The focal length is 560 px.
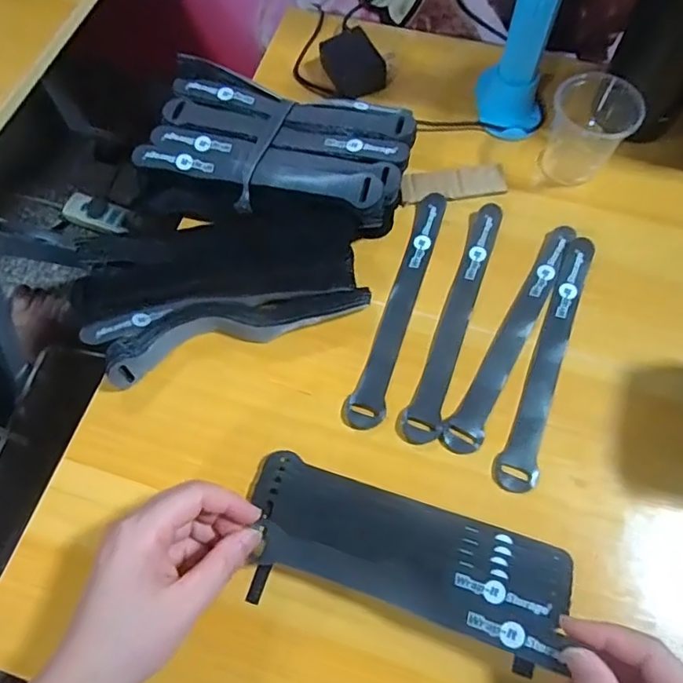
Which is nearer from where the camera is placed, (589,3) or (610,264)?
(610,264)

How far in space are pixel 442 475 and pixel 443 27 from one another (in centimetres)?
49.3

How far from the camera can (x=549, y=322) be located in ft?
1.382

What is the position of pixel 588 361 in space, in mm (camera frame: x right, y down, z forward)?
(179, 15, 405)

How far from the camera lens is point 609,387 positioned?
0.395 metres

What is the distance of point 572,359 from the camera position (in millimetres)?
406

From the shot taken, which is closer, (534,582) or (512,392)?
(534,582)

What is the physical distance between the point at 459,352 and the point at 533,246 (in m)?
0.116

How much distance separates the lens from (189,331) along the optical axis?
0.406 meters

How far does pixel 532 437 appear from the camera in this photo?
381 millimetres

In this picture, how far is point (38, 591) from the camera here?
0.349 meters

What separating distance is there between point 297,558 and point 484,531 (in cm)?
12.0

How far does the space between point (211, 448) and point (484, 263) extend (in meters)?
0.252

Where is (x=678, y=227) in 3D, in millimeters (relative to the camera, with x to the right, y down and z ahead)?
(294, -100, 486)

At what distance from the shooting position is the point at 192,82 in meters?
0.481

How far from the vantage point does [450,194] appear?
0.470 meters

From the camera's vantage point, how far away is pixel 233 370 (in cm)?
40.8

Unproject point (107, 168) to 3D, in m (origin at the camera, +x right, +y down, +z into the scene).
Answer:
(-0.513, -0.380, 1.224)

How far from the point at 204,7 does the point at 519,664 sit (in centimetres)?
75.2

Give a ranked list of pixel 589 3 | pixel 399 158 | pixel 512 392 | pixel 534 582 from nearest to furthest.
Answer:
pixel 534 582 → pixel 512 392 → pixel 399 158 → pixel 589 3

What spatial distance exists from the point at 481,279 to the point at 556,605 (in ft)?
0.764

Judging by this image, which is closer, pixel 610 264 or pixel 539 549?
pixel 539 549

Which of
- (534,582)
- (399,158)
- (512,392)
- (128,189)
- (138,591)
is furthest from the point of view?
(128,189)
